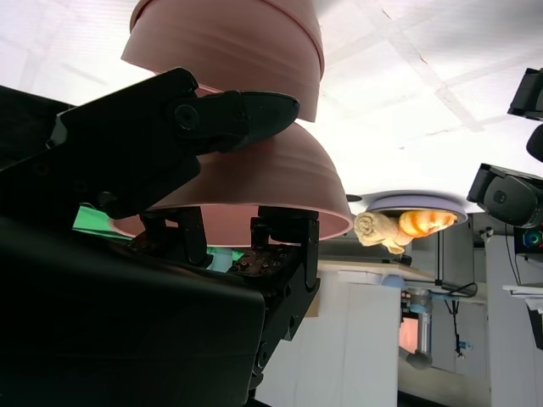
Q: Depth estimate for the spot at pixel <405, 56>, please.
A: approx. 27.4 cm
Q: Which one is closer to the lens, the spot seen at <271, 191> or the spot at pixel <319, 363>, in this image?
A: the spot seen at <271, 191>
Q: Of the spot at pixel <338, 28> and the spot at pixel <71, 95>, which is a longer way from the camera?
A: the spot at pixel <71, 95>
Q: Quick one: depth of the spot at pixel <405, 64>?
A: approx. 28.3 cm
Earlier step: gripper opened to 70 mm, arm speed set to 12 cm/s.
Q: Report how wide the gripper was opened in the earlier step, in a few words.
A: Opened to 70 mm
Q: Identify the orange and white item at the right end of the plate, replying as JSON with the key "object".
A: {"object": "croissant-like food item"}
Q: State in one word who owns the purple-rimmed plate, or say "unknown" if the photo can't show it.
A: Unknown
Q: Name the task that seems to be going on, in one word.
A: Stacking
